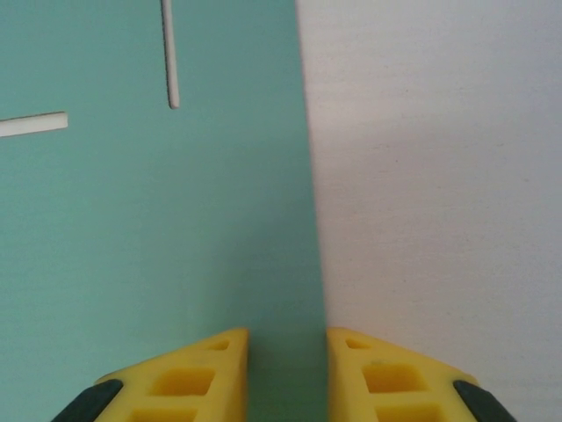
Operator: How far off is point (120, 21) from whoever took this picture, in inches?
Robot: 4
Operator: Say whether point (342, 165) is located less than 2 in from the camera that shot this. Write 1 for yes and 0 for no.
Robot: 0
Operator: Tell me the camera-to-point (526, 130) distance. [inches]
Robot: 3
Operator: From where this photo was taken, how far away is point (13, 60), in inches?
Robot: 4
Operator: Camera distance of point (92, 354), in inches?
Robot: 3
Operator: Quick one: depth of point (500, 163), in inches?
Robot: 3
